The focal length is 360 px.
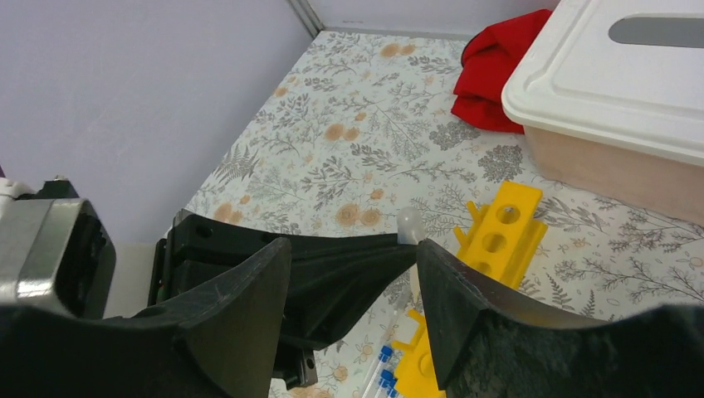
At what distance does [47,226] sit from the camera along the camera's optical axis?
0.398 feet

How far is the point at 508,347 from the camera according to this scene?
0.06 metres

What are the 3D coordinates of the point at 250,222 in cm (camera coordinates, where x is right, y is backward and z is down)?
(-18.8, -64.2, 3.5)

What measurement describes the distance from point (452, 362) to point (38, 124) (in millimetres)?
744

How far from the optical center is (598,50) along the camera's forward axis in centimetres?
31.5

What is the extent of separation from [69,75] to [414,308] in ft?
2.15

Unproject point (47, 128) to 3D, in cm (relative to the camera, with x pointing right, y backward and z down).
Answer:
(-50.8, -58.6, -12.4)

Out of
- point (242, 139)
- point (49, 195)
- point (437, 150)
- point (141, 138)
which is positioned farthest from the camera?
point (242, 139)

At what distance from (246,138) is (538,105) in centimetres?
60.4

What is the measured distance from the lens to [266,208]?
25.18 inches

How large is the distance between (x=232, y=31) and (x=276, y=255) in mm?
769

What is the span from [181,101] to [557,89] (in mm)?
680

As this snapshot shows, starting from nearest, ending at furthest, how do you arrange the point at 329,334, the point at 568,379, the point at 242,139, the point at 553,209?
the point at 568,379
the point at 329,334
the point at 553,209
the point at 242,139

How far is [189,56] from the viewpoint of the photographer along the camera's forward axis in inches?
27.81

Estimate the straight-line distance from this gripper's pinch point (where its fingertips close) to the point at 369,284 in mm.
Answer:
55

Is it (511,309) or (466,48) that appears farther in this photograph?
(466,48)

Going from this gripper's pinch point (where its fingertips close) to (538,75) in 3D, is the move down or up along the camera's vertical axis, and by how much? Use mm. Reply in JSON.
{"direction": "up", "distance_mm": 138}

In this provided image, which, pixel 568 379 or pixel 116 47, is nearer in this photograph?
pixel 568 379

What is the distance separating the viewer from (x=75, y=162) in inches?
24.76

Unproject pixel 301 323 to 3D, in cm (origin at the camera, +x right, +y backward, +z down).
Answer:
(-2.9, -19.3, 6.5)

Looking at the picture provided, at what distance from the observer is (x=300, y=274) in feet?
0.58

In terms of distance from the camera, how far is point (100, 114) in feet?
2.07

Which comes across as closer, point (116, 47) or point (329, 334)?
point (329, 334)

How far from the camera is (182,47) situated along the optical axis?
69.1 cm

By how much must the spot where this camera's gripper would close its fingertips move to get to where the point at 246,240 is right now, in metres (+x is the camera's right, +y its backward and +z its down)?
(-0.055, -0.033, 0.001)

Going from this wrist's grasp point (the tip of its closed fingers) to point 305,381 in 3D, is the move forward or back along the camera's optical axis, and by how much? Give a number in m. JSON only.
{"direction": "forward", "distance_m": 0.047}

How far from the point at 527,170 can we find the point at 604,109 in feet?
0.57
